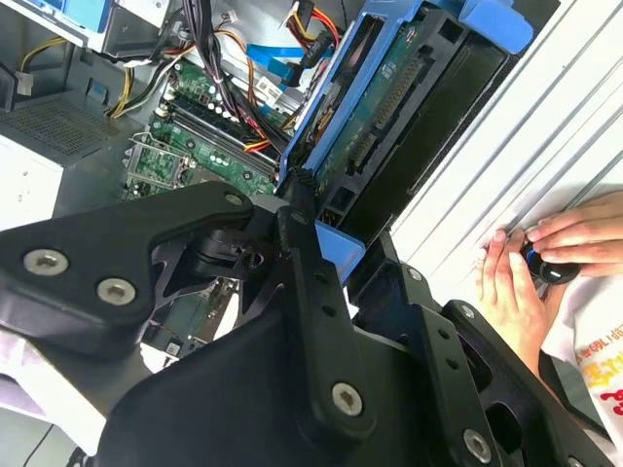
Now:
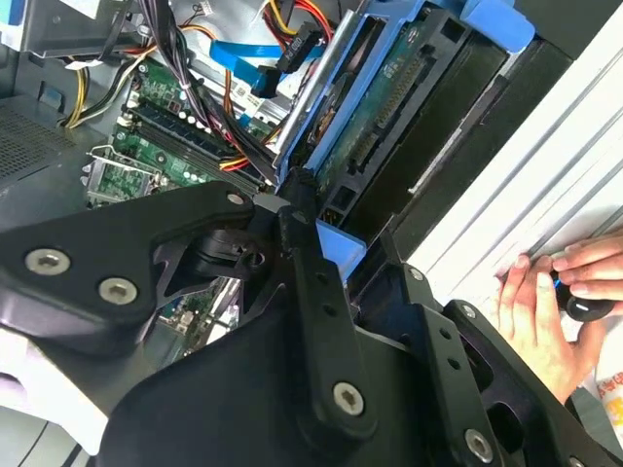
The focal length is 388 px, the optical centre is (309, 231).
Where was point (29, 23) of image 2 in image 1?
[109, 30]
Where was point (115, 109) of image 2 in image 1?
[152, 102]
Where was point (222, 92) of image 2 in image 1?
[245, 88]
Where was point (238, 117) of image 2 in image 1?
[260, 107]
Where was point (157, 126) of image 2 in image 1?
[189, 116]
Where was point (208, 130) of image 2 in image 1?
[234, 119]
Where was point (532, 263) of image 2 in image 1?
[509, 236]
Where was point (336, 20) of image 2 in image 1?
[342, 27]
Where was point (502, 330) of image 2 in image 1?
[486, 297]
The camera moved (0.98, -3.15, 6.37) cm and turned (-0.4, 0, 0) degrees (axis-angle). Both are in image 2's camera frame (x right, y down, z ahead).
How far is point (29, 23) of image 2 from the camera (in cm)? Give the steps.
Same point in image 1: (109, 30)
Lens distortion: small
Corrected for the turn = (109, 30) rotated by (0.4, 0, 0) degrees = (108, 27)
Disparity in x = 108 − 29 = 79 px
Pixels from centre = 108 − 309 = -201 px
Depth = (focal length × move right − pixels from centre × move ahead) ÷ disparity = (388 × 0.98 − (-201) × 6.37) ÷ 79 = (380.24 − (-1280.37)) ÷ 79 = 1660.61 ÷ 79 = 21.0 cm
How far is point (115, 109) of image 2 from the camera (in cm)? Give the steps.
Same point in image 1: (152, 102)
Lens distortion: small
Corrected for the turn = (152, 102) rotated by (0.4, 0, 0) degrees = (152, 99)
Disparity in x = 152 − 115 = 37 px
Pixels from centre = 152 − 309 = -157 px
Depth = (focal length × move right − pixels from centre × move ahead) ÷ disparity = (388 × 0.98 − (-157) × 6.37) ÷ 37 = (380.24 − (-1000.09)) ÷ 37 = 1380.33 ÷ 37 = 37.3 cm
